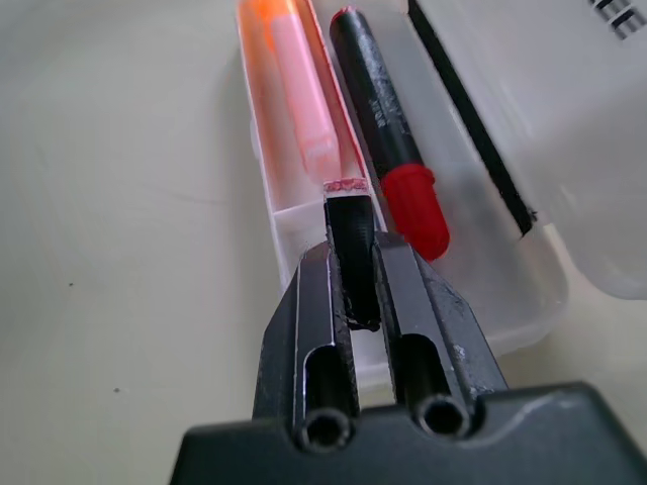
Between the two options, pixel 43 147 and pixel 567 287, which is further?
pixel 43 147

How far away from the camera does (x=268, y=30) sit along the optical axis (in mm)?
179

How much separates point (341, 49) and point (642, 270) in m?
0.138

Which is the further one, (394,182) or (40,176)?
(40,176)

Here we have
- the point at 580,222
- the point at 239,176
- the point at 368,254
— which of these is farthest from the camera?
the point at 239,176

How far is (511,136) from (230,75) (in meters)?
0.135

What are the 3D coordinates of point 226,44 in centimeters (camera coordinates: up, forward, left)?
(10.4, 20.9, 4.8)

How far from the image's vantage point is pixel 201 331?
0.142 metres

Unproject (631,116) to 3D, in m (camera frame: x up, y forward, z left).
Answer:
(0.034, 0.108, -0.085)

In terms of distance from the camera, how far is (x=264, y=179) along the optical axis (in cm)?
15.8

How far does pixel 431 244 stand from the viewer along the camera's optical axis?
134 millimetres

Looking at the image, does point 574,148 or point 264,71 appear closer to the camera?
point 574,148

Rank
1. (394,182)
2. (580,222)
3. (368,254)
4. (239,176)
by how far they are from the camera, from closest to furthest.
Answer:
(368,254)
(580,222)
(394,182)
(239,176)

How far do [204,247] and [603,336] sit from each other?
144mm

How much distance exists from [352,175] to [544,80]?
0.071 metres

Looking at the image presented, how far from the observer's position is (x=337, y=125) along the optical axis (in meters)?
0.156

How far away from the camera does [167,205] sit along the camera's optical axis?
0.546 ft

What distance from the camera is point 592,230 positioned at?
0.115 meters

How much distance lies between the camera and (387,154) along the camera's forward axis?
14.6 cm

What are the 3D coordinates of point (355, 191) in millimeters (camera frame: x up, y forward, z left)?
(12, 96, -9)

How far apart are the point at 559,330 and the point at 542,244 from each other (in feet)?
0.100

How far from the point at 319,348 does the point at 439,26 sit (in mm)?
165

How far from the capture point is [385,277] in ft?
0.257
